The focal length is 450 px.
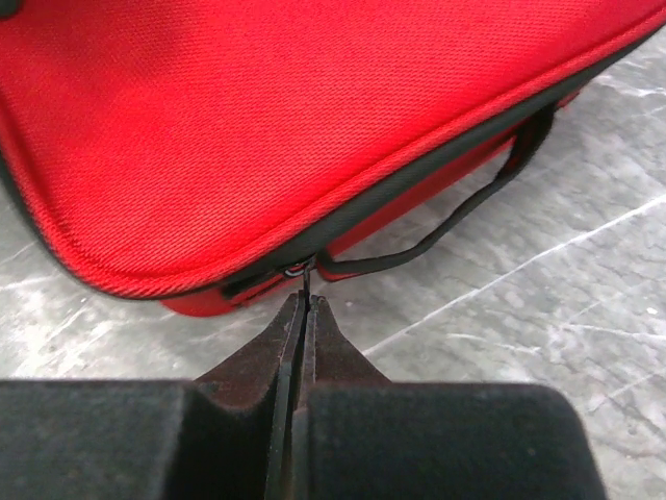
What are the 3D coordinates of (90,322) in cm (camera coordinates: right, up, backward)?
(-11.2, -3.3, -20.5)

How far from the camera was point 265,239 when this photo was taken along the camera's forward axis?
0.12m

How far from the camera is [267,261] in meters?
0.12

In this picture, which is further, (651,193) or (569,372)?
(651,193)

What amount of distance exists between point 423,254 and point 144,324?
0.453ft

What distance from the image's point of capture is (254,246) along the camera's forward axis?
0.12 m

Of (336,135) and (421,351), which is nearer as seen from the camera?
(336,135)

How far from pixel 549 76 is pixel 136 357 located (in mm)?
198

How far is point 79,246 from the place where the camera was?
0.396 feet

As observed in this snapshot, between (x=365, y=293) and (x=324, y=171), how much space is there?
4.12 inches

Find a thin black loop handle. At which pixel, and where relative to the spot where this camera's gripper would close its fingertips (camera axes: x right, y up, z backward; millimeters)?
(459,213), offset (73, 37, -83)

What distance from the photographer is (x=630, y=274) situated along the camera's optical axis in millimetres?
237

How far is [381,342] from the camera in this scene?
0.22 m

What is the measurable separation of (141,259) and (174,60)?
0.06 meters

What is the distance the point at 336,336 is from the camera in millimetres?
104

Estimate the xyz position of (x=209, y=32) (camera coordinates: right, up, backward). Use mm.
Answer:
(-39, 69, -141)

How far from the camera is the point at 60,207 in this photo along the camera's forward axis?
12.5cm

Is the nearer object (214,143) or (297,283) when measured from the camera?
(214,143)
